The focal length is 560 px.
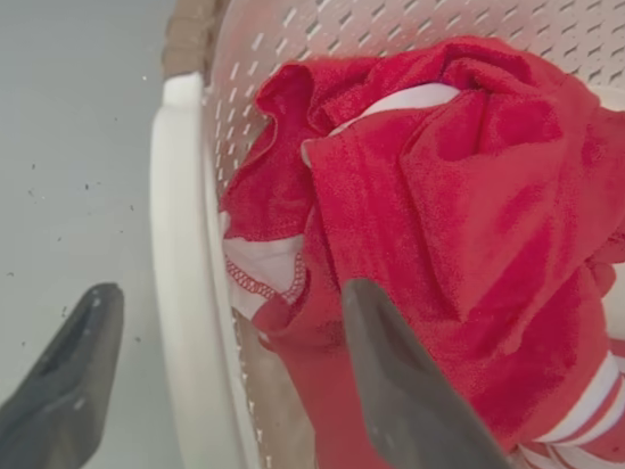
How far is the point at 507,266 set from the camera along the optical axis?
188 mm

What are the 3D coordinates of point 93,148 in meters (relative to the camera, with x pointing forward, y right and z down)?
(0.276, -0.111, -0.044)

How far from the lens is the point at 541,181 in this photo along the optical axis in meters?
0.19

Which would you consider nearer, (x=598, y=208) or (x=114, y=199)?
(x=598, y=208)

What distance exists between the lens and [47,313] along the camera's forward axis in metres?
0.26

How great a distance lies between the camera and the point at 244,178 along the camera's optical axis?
0.677 feet

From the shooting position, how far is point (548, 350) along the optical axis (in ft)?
0.67

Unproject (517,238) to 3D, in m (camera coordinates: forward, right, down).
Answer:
(0.186, 0.065, 0.001)

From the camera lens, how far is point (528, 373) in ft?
0.66

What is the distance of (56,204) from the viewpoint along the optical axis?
0.27 meters

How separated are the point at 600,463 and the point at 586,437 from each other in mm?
21

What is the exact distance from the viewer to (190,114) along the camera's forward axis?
0.13 meters

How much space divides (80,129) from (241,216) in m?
0.13

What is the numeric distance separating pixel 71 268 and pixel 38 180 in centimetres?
4.8

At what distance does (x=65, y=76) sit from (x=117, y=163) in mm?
54

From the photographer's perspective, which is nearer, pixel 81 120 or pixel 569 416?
pixel 569 416

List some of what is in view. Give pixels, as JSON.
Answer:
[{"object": "white side handle", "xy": [189, 323]}]

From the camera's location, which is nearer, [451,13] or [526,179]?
[526,179]
